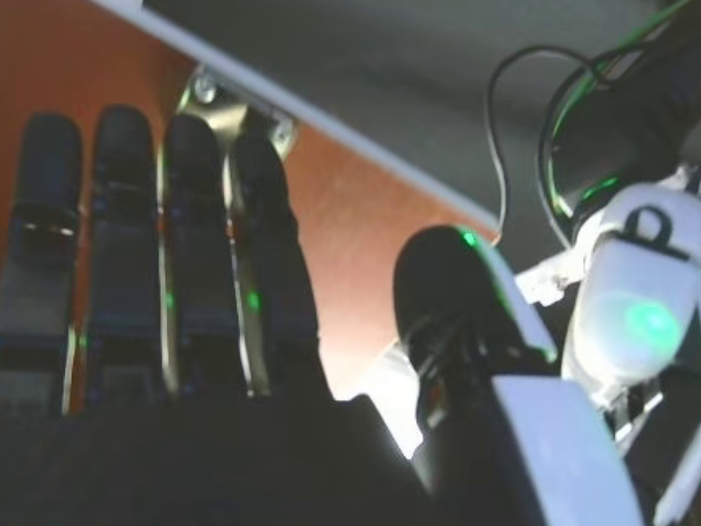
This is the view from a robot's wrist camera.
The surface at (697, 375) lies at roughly 0.18 m from the camera.
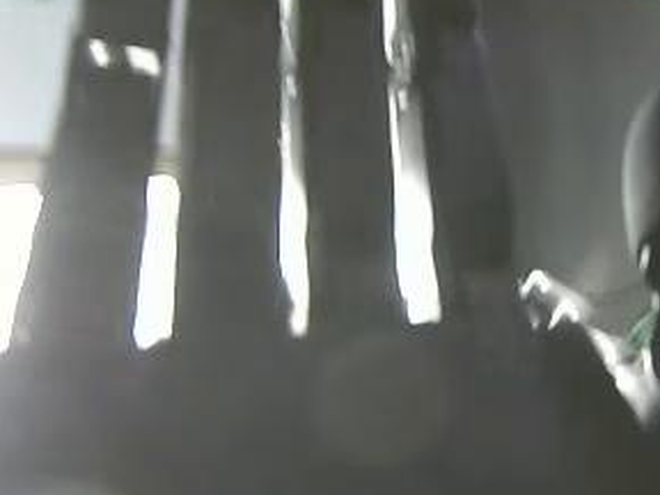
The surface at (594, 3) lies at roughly 0.82 m from the camera.
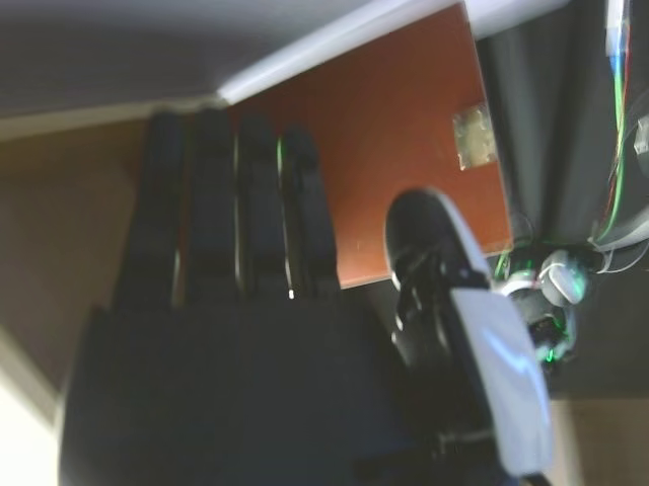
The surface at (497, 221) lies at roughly 0.32 m from the camera.
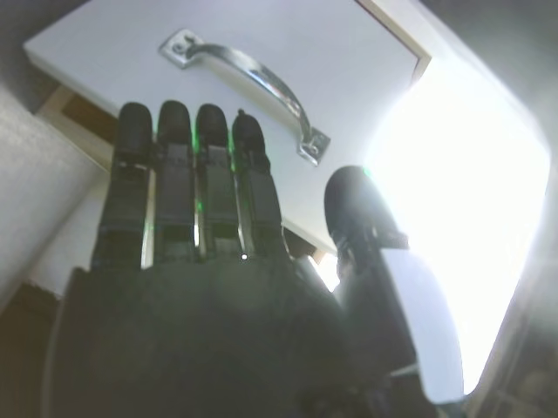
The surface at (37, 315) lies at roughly 0.45 m from the camera.
